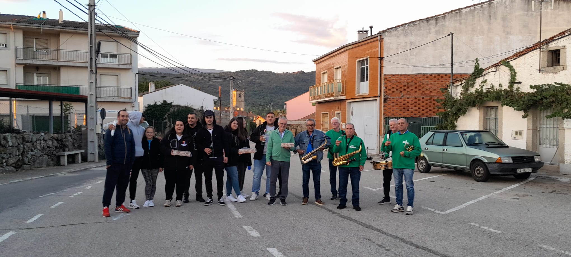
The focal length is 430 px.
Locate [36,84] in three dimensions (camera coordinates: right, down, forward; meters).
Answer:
(-20.85, -3.65, 35.94)

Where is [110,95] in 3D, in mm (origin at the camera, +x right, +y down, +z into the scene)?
(-15302, -2845, 37406)

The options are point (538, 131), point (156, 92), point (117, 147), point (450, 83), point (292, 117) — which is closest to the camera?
point (117, 147)

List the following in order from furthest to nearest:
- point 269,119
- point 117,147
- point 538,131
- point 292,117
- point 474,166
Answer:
point 292,117
point 538,131
point 474,166
point 269,119
point 117,147

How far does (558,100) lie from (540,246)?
34.8 feet

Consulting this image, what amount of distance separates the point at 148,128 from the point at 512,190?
892 centimetres

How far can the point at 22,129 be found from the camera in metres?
18.9

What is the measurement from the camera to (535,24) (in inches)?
949

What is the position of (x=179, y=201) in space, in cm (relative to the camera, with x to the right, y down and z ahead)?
(-206, 143, 833)

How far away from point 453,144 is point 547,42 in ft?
17.6

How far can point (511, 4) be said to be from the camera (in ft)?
78.6

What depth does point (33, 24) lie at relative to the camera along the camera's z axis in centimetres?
3466

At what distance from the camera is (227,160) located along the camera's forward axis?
8.46 m

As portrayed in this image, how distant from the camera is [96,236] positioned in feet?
19.7

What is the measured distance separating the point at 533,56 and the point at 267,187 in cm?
1182

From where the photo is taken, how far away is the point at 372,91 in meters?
27.0

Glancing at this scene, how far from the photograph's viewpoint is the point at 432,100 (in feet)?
82.2

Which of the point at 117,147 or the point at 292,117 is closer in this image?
the point at 117,147

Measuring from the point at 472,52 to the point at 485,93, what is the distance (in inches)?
337

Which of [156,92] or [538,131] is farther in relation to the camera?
[156,92]

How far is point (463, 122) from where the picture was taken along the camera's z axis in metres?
18.9

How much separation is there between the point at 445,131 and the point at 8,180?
14.0 metres

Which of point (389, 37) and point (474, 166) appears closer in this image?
point (474, 166)
